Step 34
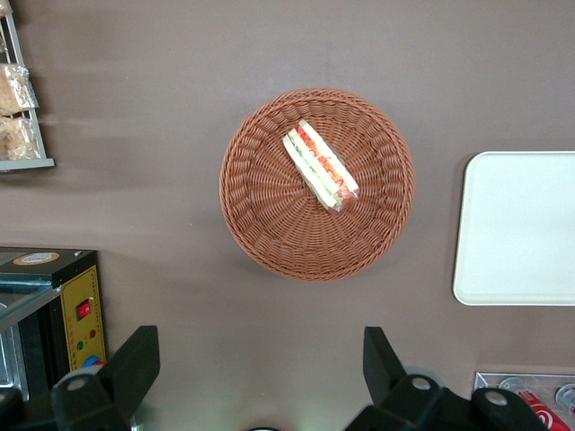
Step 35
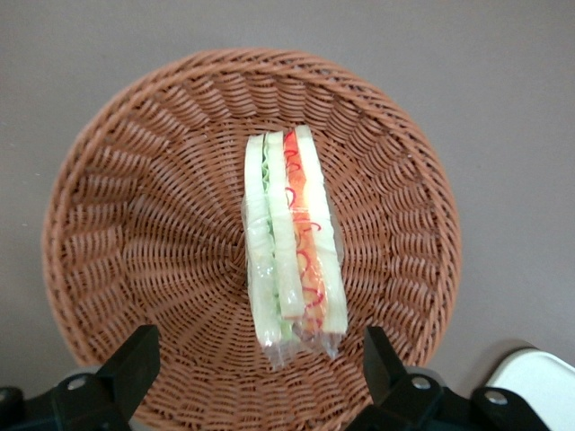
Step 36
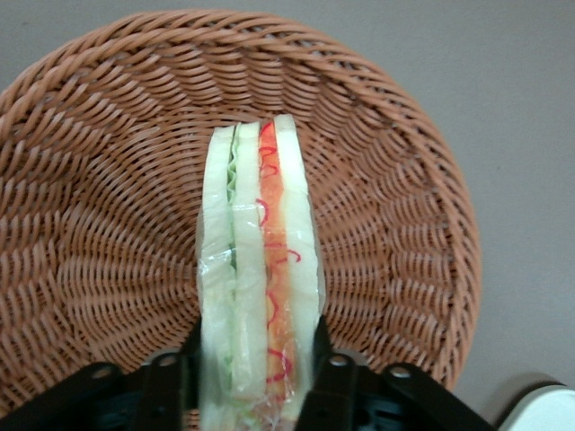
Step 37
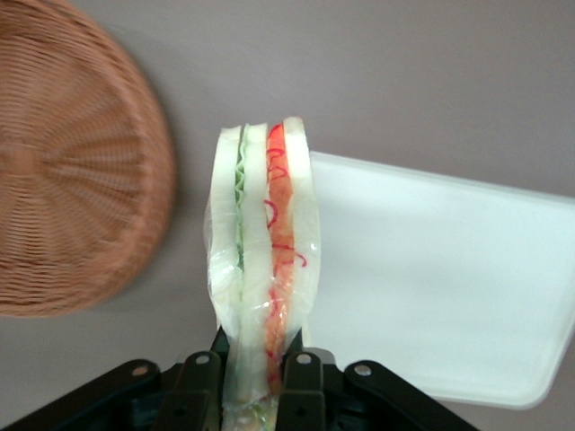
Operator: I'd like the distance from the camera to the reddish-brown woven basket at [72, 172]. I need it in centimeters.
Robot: Roughly 34.5 centimeters
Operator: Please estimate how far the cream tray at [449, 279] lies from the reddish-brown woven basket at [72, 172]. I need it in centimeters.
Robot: Roughly 42.2 centimeters
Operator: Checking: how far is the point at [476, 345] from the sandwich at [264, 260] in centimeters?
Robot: Roughly 40.4 centimeters
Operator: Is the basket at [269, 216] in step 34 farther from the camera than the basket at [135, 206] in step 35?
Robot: Yes
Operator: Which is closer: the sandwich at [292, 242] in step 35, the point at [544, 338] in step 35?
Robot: The sandwich at [292, 242] in step 35
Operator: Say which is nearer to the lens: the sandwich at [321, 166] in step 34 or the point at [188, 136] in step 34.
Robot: The sandwich at [321, 166] in step 34
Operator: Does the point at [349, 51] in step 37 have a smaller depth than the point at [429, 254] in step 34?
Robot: Yes
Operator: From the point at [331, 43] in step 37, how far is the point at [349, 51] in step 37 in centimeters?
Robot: Roughly 1.9 centimeters
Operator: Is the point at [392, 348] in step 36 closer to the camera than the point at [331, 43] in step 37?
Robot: Yes
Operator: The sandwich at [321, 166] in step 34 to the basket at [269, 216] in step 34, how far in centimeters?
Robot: Roughly 14.7 centimeters
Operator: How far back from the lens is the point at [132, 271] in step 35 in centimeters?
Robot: Roughly 28.7 centimeters
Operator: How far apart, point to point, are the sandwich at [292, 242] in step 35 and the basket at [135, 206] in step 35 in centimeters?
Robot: Roughly 15.5 centimeters
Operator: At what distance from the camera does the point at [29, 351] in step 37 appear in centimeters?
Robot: Roughly 40.0 centimeters
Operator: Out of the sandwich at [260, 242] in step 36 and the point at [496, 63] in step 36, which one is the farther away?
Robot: The point at [496, 63] in step 36
